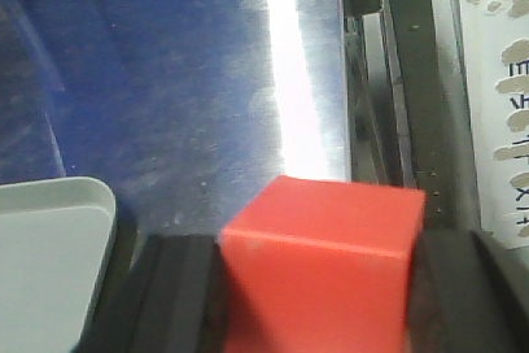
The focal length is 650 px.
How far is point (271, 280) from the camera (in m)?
0.11
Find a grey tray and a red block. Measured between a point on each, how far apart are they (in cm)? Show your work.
Grey tray: at (3, 264), depth ≈ 36.4 cm
Red block: at (318, 253), depth ≈ 10.9 cm
Gap in the image plane ≈ 18.7 cm
Depth gap = 36.4 − 10.9 = 25.5 cm
Straight-line distance = √(gap in the image plane² + depth gap²) = √(18.7² + 25.5²) = 31.6 cm
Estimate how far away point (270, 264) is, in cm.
11.2
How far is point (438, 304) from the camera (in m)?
0.10
